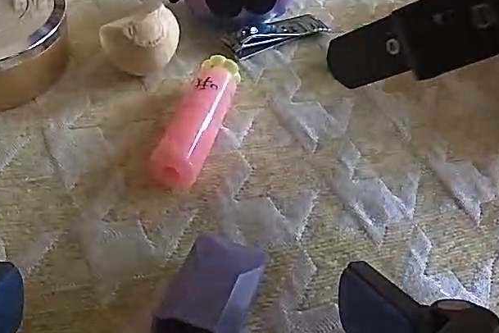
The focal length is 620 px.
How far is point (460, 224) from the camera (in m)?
0.198
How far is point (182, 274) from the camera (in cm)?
16.2
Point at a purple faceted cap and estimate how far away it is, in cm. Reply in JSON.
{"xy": [210, 301], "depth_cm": 15.4}
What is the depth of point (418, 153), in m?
0.224
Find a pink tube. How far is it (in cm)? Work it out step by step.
Pixel: (195, 125)
Edges: (174, 111), (218, 133)
Span in pixels = sqrt((218 - 174)^2 + (133 - 111)^2) = 49 px
Actual span: about 1.7 cm
Distance from the camera = focal length * actual span / span in pixels = 620 * 1.7 / 49 = 21.5 cm
